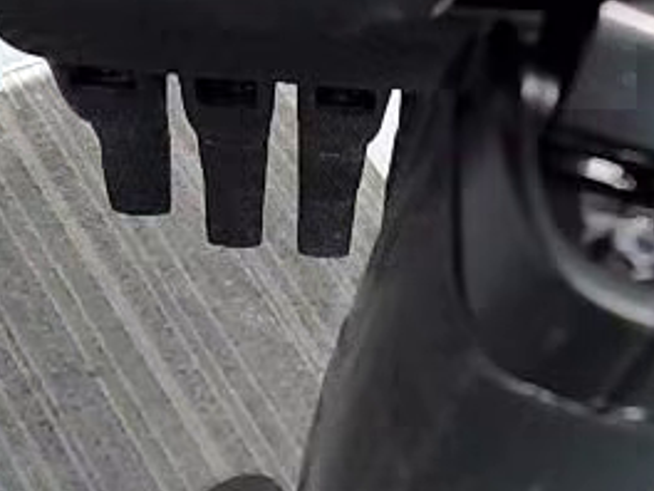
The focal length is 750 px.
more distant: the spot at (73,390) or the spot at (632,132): The spot at (73,390)
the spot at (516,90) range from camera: 0.055 m
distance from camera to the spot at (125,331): 0.644 m
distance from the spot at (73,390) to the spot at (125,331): 0.063 m
